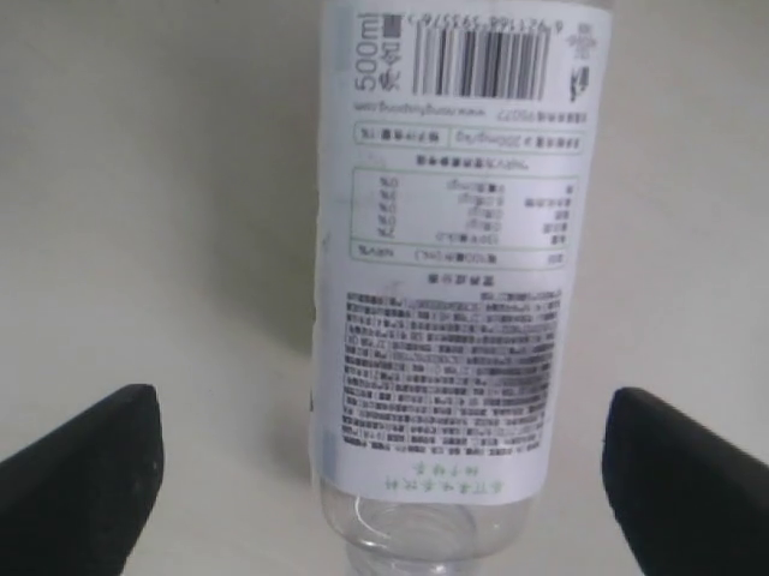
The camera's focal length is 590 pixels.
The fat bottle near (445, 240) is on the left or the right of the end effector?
Right
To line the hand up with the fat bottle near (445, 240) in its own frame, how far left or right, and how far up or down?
11 millimetres right; 36 millimetres up
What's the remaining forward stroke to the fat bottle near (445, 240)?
Approximately 12 millimetres
